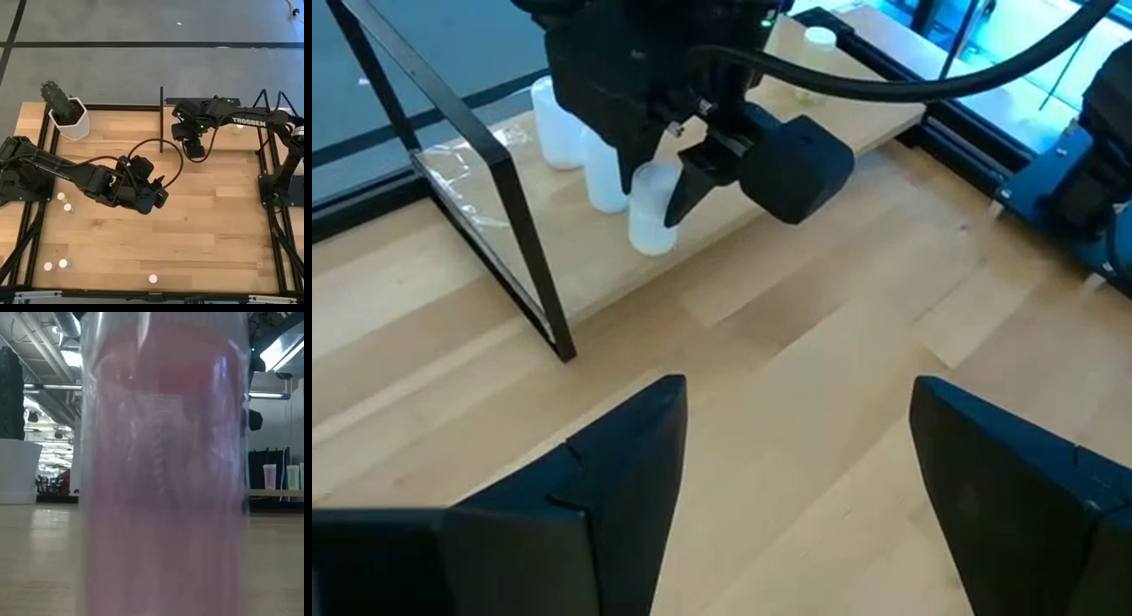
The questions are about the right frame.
I need to move sideways to line up with the light-wood shelf board located at (711, 257), and the move is 4.1 cm to the left.
The along-axis distance from the fingertips to the light-wood shelf board located at (711, 257) works out to 34.1 cm.
